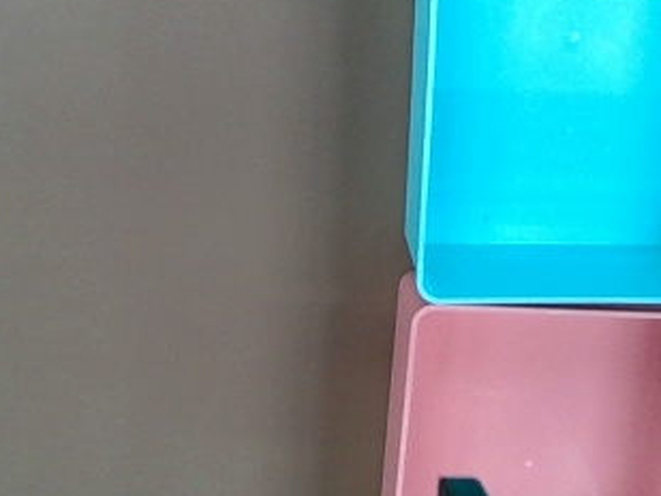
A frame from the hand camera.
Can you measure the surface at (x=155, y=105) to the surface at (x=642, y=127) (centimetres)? 35.2 centimetres.
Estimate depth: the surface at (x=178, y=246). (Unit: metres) 0.610 metres.
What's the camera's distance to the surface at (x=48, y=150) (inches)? 22.9 inches.
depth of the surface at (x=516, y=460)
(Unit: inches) 26.8 inches.
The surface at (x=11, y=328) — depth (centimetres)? 61.7 centimetres.
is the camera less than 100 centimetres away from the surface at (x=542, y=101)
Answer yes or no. Yes.
